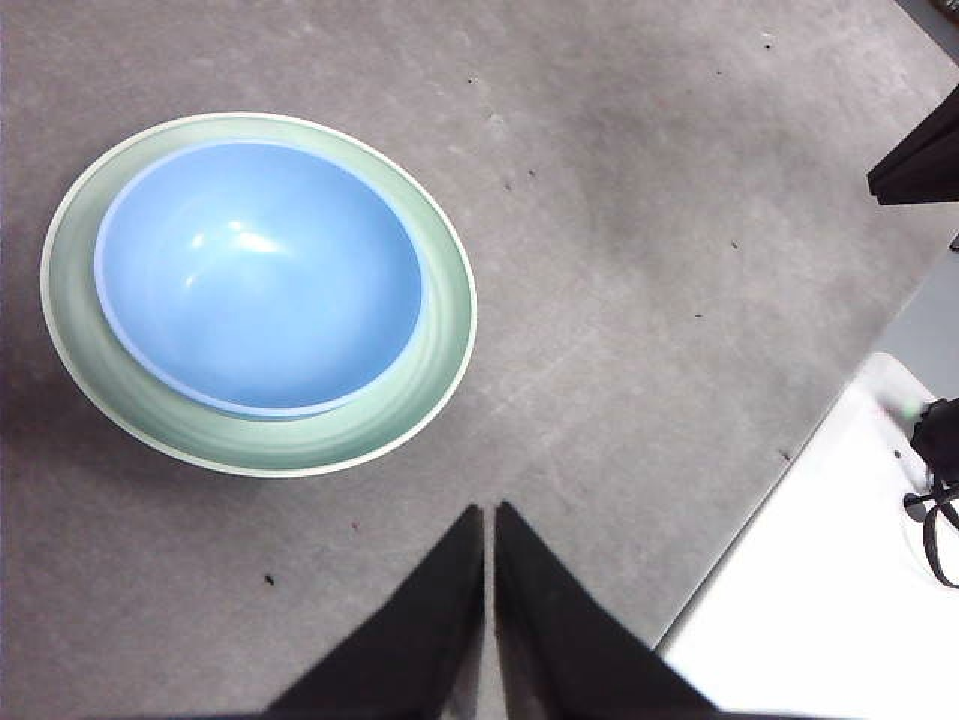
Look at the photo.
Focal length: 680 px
Q: Tell me if the green plate @ (354, 434) would slide into a 9.8 centimeters opening without touching the sides. Yes or no?
A: no
Q: The green plate @ (354, 434) is how far from the camera? Give it in centimeters. No need to be exact. Reply in plain English.
A: 32 centimeters or so.
Q: distance camera the blue bowl @ (258, 276)
Give it in centimeters. No need to be exact. Reply in plain English.
A: Around 35 centimeters.
